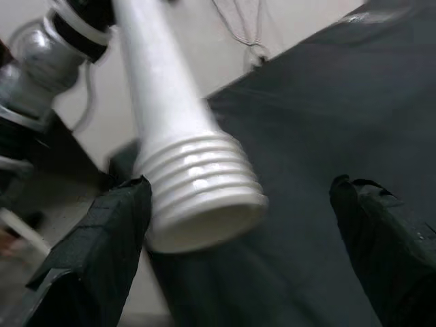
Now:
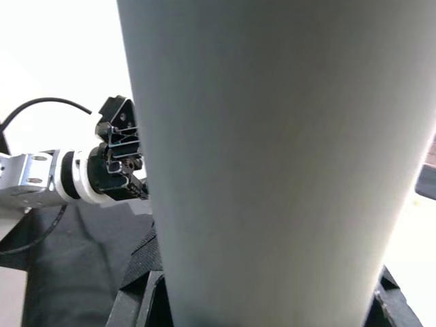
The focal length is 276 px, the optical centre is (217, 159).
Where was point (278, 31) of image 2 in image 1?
out of view
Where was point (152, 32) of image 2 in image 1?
out of view
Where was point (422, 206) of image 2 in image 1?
out of view
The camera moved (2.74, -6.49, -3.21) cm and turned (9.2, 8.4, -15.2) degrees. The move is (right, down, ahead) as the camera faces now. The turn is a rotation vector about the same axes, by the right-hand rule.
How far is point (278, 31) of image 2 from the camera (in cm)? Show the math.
In image 1: out of view, so can't triangulate
Estimated depth ~ 3.5 cm
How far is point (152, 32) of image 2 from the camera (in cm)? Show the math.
In image 1: out of view, so can't triangulate
Estimated depth ~ 4.1 cm
